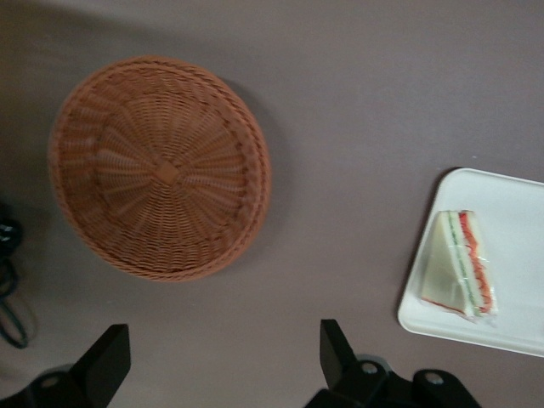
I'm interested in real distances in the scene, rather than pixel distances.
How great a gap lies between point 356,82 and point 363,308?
0.341 m

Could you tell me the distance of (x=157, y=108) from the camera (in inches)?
17.46

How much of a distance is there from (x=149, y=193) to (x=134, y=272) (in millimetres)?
113

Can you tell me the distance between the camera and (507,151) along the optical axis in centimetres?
45.4

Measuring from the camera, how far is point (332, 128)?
1.496 ft

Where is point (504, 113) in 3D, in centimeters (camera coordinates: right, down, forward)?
(31.0, -12.8, 44.1)

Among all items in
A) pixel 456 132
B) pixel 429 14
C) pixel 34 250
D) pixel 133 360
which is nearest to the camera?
pixel 429 14

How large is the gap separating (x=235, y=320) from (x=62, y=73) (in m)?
0.445

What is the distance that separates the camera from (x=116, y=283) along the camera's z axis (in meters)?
0.532

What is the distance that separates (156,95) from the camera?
441 mm

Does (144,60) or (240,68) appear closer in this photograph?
(144,60)

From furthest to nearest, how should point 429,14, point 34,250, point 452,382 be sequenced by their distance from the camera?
point 34,250 → point 429,14 → point 452,382

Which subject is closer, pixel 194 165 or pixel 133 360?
pixel 194 165

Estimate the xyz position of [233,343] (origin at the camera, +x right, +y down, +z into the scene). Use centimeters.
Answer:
(-6.9, 22.7, 55.1)

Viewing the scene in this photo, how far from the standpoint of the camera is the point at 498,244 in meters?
0.485

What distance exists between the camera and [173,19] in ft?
1.410

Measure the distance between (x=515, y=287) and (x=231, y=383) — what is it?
1.593 ft

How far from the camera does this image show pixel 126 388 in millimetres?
584

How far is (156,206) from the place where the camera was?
1.570 feet

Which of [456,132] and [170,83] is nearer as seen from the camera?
[170,83]

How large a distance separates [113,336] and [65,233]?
0.467 m

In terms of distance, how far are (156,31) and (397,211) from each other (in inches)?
16.32

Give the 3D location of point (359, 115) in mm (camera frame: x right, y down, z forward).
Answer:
(116, -128, 450)
